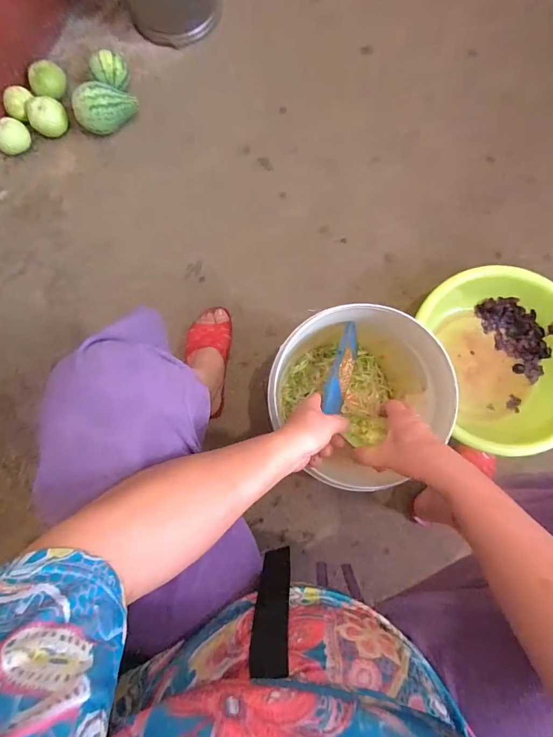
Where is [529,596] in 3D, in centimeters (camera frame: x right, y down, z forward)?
(19.6, 17.7, 29.3)

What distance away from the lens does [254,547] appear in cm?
41.9

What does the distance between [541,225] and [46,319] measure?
1072mm

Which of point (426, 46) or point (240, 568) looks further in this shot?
point (426, 46)

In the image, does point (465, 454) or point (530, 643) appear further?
point (465, 454)

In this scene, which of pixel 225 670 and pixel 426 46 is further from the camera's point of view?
pixel 426 46

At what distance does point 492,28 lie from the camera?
0.764 metres

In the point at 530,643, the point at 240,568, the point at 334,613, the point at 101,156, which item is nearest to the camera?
the point at 530,643

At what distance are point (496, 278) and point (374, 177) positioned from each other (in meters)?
0.332

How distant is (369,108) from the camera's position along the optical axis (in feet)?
2.639

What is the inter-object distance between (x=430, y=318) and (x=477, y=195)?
336 millimetres

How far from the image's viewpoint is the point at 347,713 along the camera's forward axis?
23.9 centimetres

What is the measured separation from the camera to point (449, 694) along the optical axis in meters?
0.345

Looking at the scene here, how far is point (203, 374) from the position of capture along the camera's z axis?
26.24 inches

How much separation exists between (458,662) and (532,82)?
1021 mm

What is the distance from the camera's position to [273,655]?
30.6cm

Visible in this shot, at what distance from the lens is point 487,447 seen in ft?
2.190

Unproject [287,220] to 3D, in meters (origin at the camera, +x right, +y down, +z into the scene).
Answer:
(0.023, -0.313, 0.798)

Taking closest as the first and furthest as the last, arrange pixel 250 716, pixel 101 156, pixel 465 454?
pixel 250 716
pixel 465 454
pixel 101 156

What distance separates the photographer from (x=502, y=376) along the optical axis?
0.781 m

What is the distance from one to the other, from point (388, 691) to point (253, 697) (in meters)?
0.132

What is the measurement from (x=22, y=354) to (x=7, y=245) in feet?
0.740

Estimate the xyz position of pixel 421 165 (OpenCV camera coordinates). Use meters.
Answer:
(0.310, -0.434, 0.807)
